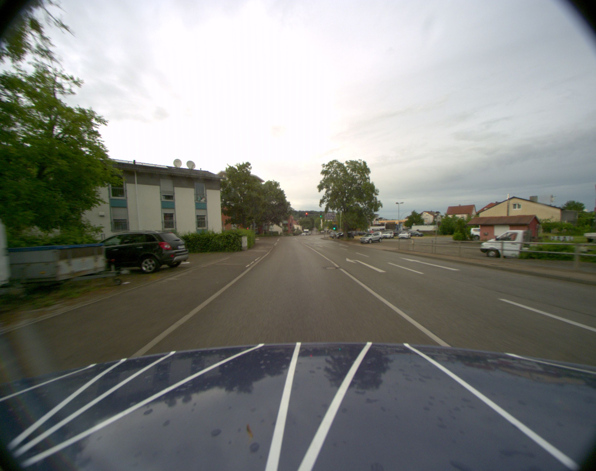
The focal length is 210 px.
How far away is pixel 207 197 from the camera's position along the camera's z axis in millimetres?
22570

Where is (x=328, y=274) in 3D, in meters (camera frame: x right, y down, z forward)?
(1.21, 1.50, 8.63)

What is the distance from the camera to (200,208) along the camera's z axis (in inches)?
875

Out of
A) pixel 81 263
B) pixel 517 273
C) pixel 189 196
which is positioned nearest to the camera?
pixel 81 263

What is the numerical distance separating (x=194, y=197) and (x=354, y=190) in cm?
2777

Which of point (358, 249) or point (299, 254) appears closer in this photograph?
point (299, 254)

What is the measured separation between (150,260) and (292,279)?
222 inches

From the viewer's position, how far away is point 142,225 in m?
19.3

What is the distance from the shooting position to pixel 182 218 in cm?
2205

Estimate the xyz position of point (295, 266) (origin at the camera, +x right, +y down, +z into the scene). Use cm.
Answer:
(-20, 144, 1067)

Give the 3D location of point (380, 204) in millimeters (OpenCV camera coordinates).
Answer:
(14204, -5782, 36740)

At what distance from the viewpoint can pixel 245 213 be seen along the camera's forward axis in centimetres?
2831

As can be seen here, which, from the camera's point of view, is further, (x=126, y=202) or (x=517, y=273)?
(x=126, y=202)

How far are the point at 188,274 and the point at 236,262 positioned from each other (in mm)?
3910

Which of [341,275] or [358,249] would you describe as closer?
[341,275]

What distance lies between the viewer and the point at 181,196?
21917 mm

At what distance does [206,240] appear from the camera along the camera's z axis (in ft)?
59.2

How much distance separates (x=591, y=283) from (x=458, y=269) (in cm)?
362

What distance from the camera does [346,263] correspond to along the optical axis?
11399 mm

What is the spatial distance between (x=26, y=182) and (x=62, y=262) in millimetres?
8261

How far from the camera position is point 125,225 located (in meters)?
18.7

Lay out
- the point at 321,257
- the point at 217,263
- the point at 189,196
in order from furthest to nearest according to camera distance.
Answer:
the point at 189,196
the point at 321,257
the point at 217,263

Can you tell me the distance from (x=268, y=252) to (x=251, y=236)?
188 inches
